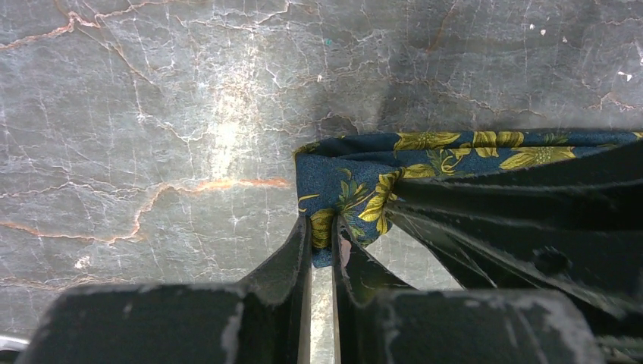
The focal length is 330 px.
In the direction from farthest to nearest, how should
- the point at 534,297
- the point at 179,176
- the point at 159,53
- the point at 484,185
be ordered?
1. the point at 179,176
2. the point at 159,53
3. the point at 484,185
4. the point at 534,297

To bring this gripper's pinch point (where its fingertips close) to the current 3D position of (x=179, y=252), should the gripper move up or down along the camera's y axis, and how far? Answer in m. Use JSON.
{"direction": "down", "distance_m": 0.026}

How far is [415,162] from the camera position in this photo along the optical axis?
186 millimetres

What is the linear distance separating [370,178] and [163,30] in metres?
0.13

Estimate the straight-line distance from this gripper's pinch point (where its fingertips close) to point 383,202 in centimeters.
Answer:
3.2

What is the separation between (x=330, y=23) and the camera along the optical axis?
0.547ft

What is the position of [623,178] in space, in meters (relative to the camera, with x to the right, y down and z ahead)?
(0.087, -0.001, 0.095)

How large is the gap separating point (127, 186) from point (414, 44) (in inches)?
7.17

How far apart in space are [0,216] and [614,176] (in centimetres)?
30.1

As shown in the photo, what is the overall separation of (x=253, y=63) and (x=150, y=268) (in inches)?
5.85

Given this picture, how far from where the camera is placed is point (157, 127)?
18.2 centimetres

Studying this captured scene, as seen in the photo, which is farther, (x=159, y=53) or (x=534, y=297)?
(x=159, y=53)

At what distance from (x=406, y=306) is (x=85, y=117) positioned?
0.21 m

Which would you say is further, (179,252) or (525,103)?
(179,252)

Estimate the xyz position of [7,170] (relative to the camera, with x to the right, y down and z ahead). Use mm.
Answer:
(-183, -7, 186)

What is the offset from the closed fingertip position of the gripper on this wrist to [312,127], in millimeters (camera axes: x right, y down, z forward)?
(-6, -50, 37)

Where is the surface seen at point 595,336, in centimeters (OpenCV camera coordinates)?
(7.9, 4.5, 9.5)

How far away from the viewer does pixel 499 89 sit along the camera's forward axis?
18.4cm

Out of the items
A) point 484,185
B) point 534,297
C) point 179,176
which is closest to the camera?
point 534,297

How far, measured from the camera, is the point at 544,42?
175mm

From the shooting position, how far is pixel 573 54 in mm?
179

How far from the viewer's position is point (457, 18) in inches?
6.65

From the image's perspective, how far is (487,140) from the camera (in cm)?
19.1

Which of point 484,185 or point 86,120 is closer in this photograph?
point 484,185

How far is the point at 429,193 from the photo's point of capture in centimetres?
15.3

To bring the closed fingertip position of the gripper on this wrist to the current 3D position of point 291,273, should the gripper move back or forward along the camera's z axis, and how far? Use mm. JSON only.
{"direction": "back", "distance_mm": 65}
